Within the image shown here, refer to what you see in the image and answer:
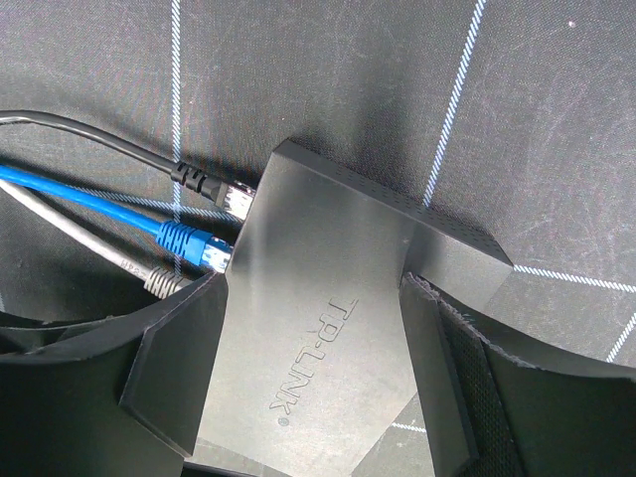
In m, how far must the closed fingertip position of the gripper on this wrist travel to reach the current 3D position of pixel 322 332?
0.025

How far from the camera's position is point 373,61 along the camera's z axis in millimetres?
143

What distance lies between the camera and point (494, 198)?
0.159 m

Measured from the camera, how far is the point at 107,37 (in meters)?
0.151

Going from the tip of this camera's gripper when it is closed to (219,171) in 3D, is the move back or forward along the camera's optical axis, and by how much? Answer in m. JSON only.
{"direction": "forward", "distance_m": 0.019}

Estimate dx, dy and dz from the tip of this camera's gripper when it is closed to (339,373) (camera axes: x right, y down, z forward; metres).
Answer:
(0.011, 0.041, 0.020)

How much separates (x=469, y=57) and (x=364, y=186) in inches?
2.34

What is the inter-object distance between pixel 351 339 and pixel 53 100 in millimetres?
162

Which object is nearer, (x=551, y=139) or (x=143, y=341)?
(x=143, y=341)

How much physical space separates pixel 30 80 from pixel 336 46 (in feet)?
0.425

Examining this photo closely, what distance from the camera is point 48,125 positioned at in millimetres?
167

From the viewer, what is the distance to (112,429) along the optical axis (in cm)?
7.0

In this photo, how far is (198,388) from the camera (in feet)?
0.388

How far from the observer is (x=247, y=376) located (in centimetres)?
17.7

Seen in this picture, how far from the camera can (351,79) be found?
0.482ft

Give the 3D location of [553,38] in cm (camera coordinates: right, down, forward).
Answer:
(8.1, -6.9, 13.3)

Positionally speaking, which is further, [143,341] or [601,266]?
[601,266]

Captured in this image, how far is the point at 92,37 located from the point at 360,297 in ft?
0.482

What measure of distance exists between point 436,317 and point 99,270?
0.560ft

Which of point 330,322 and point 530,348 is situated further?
point 330,322

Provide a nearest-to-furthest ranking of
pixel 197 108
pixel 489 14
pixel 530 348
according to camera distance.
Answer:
pixel 530 348, pixel 489 14, pixel 197 108

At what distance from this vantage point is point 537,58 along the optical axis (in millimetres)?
136

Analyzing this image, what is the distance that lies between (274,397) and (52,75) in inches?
6.68

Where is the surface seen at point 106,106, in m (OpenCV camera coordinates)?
(-0.090, -0.055, 0.163)

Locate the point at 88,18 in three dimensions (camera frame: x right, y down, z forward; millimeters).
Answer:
(-89, -85, 149)

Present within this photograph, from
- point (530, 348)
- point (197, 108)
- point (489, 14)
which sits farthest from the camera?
point (197, 108)

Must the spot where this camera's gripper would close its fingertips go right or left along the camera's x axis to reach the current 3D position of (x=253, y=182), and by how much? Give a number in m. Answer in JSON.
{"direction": "left", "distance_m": 0.026}
